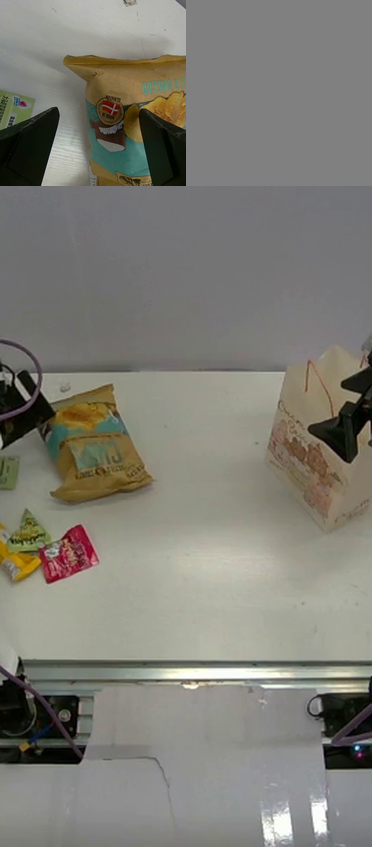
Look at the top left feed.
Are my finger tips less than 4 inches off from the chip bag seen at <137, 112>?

yes

